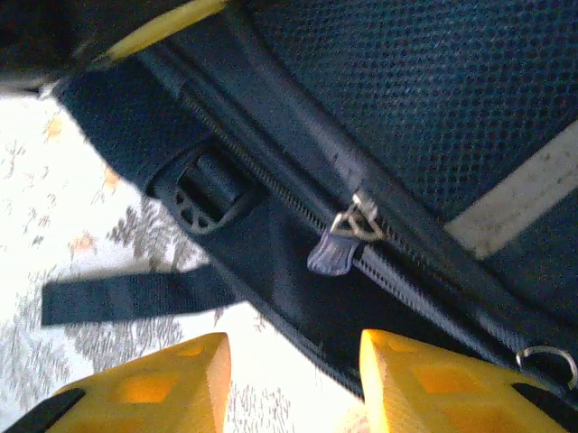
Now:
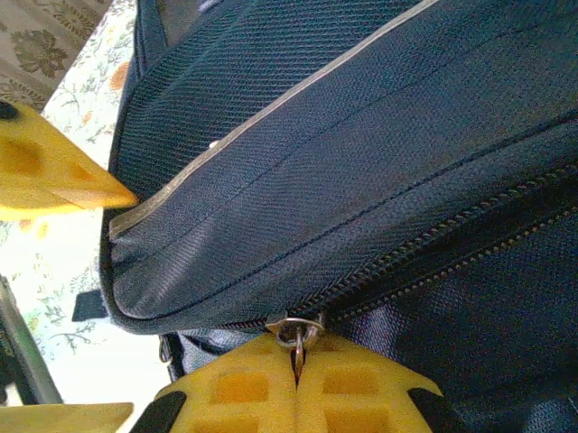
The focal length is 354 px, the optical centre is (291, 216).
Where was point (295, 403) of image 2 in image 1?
on the gripper
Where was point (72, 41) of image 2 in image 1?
out of view
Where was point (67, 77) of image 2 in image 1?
out of view
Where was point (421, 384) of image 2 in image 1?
on the gripper
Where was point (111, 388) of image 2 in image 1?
out of view
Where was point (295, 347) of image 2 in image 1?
on the gripper
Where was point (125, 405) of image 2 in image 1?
moved
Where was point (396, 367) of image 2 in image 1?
on the gripper
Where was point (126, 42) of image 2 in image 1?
out of view
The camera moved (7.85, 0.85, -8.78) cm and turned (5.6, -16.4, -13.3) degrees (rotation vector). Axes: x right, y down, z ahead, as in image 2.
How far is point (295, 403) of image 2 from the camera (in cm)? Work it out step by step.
Same point in image 1: it moves with the camera, so can't triangulate
Depth by eye ≈ 6.0 cm
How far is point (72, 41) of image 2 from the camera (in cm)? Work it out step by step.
Same point in image 1: out of view, so can't triangulate
Depth by eye ≈ 54.7 cm
